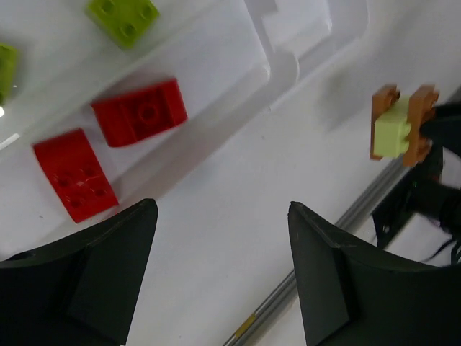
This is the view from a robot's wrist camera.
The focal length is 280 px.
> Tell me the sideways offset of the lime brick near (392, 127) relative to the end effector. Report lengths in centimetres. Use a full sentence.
The lateral offset of the lime brick near (392, 127) from the gripper fingertips is 13.7 cm right.
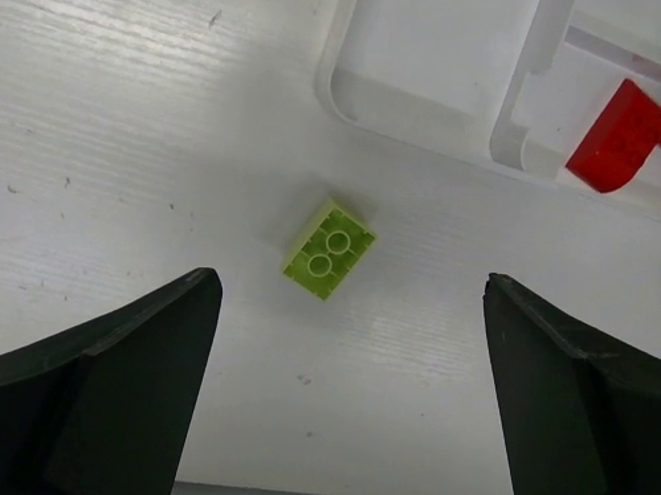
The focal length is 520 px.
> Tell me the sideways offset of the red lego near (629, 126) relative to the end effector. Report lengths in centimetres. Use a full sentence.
The lateral offset of the red lego near (629, 126) from the gripper fingertips is 15.6 cm right.
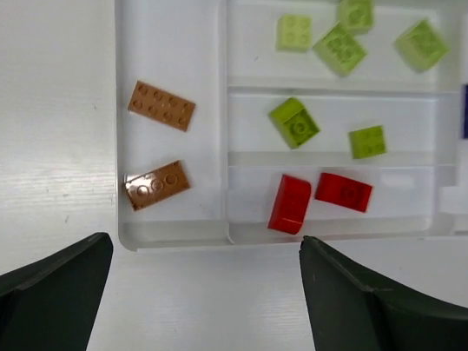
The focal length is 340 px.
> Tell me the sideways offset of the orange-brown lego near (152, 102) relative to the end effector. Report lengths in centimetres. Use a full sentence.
The lateral offset of the orange-brown lego near (152, 102) from the gripper fingertips is 6.1 cm left.
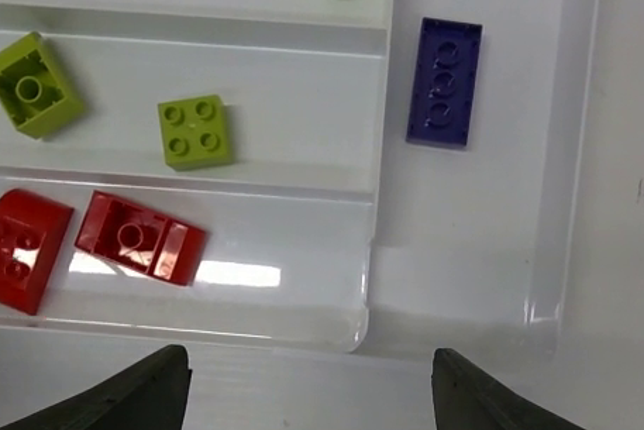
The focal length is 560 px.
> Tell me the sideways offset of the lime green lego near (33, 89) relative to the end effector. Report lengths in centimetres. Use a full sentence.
The lateral offset of the lime green lego near (33, 89) from the gripper fingertips is 15.0 cm left.
